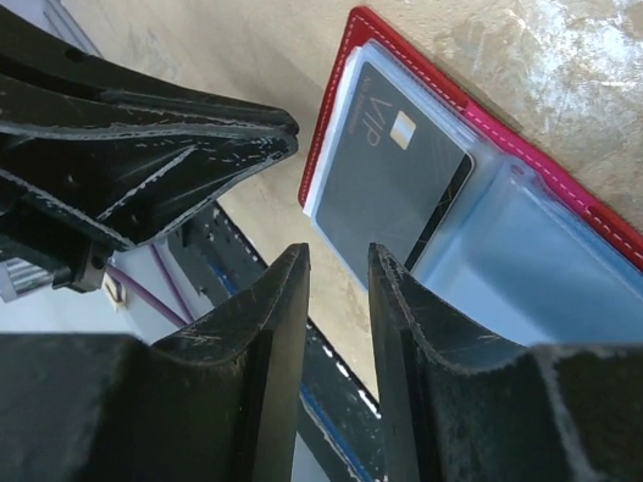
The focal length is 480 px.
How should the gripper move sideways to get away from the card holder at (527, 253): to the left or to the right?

left

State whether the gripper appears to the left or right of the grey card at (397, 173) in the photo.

left

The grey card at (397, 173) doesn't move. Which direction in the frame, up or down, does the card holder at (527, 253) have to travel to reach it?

up

